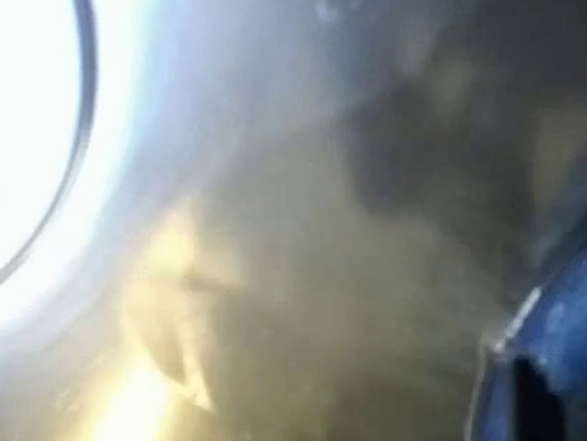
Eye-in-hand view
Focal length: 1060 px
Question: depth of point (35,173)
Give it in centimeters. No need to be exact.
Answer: 16 cm.

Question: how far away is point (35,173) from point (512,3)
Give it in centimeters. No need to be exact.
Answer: About 7 cm.

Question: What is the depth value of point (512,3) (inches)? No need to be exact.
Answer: It's roughly 5 in from the lens.

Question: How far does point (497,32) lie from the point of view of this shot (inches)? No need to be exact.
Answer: Roughly 6 in.

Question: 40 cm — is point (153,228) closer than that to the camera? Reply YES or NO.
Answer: YES.

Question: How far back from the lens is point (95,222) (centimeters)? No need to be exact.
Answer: That's 16 cm.

